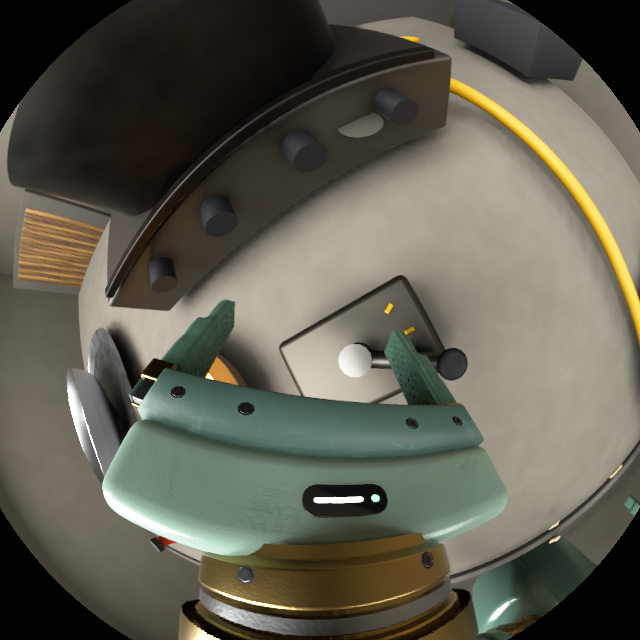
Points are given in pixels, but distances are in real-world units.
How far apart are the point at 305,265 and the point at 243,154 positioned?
16.7 centimetres

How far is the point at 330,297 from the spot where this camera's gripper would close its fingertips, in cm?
13.9

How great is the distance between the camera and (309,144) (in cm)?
15.3

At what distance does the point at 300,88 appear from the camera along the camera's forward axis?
113 mm

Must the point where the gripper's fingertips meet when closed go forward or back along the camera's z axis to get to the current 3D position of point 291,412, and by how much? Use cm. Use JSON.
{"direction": "back", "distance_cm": 9.5}

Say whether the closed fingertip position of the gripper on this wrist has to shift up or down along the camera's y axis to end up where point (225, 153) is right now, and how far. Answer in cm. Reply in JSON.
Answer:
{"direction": "up", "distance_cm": 15.1}

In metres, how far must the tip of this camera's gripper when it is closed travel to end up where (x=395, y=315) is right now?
0.083

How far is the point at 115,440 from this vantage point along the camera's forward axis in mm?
363

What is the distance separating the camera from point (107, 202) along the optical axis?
0.481ft

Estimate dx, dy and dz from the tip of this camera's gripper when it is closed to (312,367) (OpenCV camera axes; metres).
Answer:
(-0.004, 0.041, 0.064)

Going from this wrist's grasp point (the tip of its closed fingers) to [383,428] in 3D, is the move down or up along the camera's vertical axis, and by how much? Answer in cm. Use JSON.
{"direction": "down", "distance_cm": 2.6}

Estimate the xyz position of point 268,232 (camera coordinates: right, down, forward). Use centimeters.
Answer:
(-7.9, -13.5, 32.1)

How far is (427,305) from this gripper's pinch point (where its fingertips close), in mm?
164

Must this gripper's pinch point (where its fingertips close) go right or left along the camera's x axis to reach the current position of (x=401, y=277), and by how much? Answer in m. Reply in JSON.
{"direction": "right", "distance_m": 0.078}

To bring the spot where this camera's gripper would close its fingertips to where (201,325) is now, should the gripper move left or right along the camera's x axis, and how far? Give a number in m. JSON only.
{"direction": "left", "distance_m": 0.058}

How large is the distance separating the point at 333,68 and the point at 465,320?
1.067 feet

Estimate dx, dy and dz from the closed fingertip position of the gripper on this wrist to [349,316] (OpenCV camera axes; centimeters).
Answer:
(3.1, -0.9, 5.4)

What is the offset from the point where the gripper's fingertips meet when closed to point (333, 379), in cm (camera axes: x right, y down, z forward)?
(1.7, 5.1, 5.6)

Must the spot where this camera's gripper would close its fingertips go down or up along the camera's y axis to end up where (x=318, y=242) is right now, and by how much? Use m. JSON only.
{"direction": "up", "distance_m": 0.112}

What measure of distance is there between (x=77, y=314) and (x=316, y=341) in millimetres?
2791
